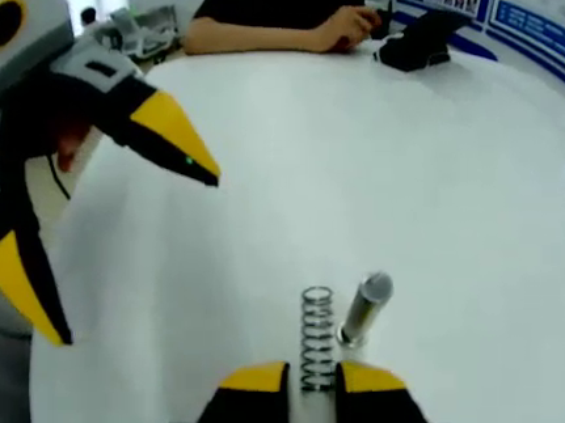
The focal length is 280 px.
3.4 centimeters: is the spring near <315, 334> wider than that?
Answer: No.
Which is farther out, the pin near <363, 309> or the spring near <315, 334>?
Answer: The spring.
